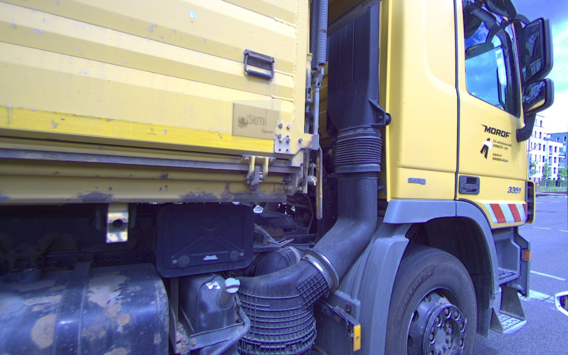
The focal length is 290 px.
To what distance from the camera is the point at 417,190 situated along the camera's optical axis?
5.08 ft

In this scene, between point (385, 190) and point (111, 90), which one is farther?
point (385, 190)

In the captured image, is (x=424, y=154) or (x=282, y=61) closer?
(x=282, y=61)

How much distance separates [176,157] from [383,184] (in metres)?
1.12

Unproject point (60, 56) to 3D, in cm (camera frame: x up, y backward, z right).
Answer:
(43, -106, -82)

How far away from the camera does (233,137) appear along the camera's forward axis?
1469mm

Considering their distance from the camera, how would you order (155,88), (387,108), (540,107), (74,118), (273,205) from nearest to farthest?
1. (74,118)
2. (155,88)
3. (387,108)
4. (540,107)
5. (273,205)

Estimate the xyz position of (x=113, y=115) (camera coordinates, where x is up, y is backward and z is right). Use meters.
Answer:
(0.25, -1.18, -0.70)

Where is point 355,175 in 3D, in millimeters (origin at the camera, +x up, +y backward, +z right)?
(20, -1632, 386)

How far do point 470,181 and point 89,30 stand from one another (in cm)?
230

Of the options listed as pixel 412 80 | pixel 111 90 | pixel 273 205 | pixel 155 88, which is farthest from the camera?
pixel 273 205

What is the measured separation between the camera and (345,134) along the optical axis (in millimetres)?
1775

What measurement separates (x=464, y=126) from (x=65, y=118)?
221cm

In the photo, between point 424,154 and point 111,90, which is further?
point 424,154

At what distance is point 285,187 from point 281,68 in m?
1.60

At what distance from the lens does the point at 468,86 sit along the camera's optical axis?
1.88 metres

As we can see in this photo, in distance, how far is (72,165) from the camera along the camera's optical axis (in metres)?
1.03

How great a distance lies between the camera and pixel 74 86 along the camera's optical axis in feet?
3.59

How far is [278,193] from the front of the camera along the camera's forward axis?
9.70ft

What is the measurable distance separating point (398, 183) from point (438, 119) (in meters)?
0.40

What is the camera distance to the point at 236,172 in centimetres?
114

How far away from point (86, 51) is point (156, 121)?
34 cm

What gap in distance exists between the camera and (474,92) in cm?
197
